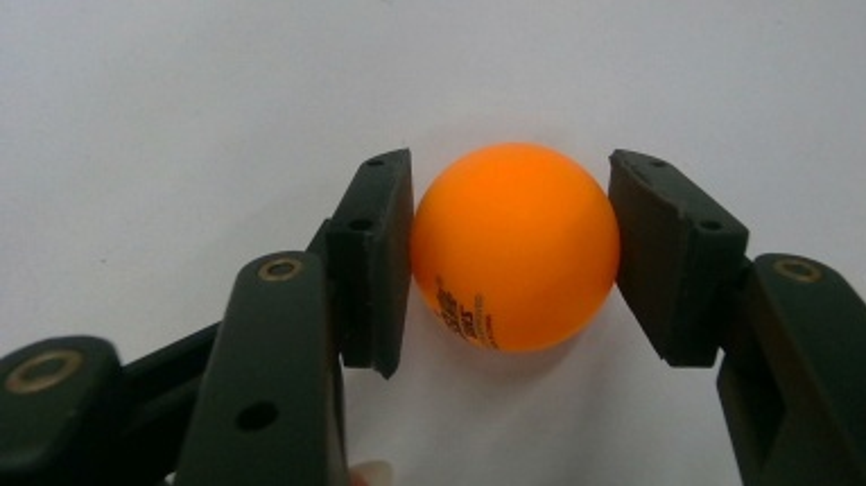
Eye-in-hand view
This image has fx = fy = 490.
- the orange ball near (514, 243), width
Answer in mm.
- 39 millimetres.
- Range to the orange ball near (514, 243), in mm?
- 83 millimetres.
